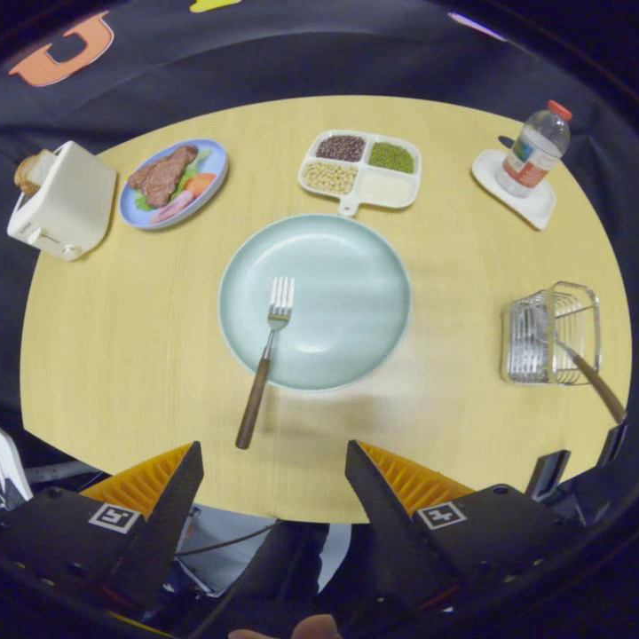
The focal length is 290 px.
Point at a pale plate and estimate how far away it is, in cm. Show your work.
Location: (322, 249)
Edge pixels: (218, 302), (410, 302)
Span in pixels = 410 - 218 = 192 px
Real span ≈ 20.6 cm
Distance = focal length * real span / span in pixels = 290 * 20.6 / 192 = 31.1 cm
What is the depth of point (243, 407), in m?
0.305
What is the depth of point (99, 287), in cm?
39.1
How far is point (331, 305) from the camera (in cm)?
30.4
